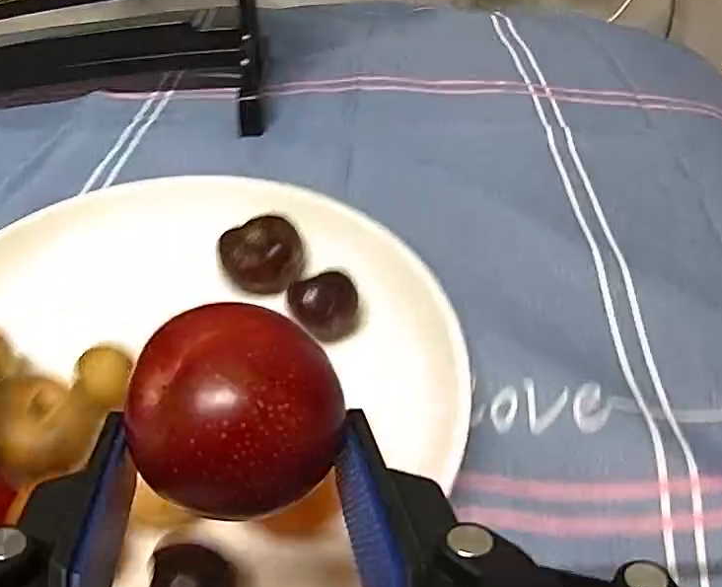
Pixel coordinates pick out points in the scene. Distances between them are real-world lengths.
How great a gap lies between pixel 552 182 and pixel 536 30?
0.261 metres

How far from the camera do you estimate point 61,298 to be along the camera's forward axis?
0.918 feet

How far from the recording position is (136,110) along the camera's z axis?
454 millimetres

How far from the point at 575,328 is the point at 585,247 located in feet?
0.194

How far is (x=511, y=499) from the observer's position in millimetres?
214

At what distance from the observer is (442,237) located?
0.322 metres

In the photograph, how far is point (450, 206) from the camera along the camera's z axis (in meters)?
0.341

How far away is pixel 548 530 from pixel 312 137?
300 mm

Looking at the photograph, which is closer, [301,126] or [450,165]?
[450,165]

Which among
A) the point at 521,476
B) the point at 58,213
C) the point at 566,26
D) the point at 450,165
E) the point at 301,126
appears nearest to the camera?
the point at 521,476

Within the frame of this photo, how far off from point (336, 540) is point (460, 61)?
40.5 cm

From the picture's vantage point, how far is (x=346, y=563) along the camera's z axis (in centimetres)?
18.5

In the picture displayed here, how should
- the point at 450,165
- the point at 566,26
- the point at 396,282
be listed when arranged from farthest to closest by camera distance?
the point at 566,26 > the point at 450,165 > the point at 396,282

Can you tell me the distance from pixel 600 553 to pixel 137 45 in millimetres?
473

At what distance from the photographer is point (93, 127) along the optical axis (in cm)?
43.1

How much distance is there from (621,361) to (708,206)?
153mm

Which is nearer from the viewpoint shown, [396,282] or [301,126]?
[396,282]

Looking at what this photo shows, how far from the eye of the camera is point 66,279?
0.286 m

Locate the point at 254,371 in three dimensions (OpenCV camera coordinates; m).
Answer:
(-0.017, 0.013, 0.098)

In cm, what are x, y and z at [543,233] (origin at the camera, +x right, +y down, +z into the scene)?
(10.1, -3.2, 32.1)

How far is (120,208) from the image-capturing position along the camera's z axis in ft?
0.993

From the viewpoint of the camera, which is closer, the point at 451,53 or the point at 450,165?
the point at 450,165

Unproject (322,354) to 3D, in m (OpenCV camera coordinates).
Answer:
(-0.007, 0.011, 0.111)
